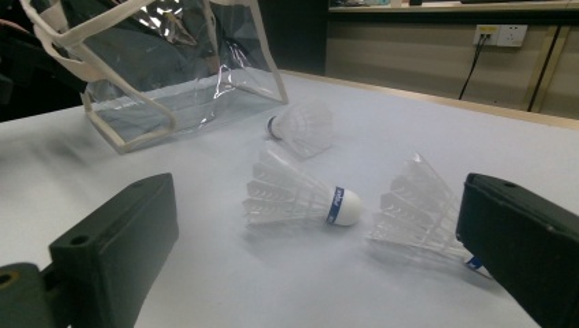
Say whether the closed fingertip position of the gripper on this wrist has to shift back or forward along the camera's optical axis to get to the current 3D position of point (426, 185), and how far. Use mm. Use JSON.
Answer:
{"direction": "forward", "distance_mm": 55}

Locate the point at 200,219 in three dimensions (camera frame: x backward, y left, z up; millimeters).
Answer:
(-231, 69, -43)

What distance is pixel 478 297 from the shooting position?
15.7 centimetres

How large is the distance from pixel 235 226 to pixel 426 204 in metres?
0.131

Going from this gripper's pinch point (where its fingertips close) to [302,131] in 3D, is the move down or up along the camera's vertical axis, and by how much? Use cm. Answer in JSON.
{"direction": "up", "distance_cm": 4.1}

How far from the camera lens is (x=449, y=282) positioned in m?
0.167

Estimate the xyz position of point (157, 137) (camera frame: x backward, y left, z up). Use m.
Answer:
(-0.356, 0.158, 0.031)

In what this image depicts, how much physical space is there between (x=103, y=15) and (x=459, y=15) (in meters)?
1.424

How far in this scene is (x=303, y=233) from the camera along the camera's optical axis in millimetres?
211

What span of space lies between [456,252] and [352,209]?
0.066m

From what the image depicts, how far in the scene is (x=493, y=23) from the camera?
118.7 cm

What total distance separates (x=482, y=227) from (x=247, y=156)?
25.5 centimetres

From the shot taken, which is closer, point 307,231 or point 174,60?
point 307,231

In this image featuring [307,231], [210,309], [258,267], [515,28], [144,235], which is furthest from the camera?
[515,28]

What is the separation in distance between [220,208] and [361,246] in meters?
0.114

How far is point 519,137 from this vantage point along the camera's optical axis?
0.319 meters

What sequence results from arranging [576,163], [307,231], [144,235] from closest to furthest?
[144,235] < [307,231] < [576,163]

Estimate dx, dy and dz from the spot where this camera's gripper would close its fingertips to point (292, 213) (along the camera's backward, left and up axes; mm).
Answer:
(-92, 6, -28)

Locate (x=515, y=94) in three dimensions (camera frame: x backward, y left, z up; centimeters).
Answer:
(-125.2, -96.4, 29.1)

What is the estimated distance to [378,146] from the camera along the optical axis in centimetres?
31.8

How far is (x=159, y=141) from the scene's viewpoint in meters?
0.365

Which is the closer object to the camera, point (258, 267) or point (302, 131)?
point (258, 267)

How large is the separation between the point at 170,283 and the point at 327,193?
115mm

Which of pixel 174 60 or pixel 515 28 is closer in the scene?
pixel 174 60

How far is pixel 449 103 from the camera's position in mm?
484

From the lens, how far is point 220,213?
235 mm

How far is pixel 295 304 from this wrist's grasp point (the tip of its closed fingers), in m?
0.086
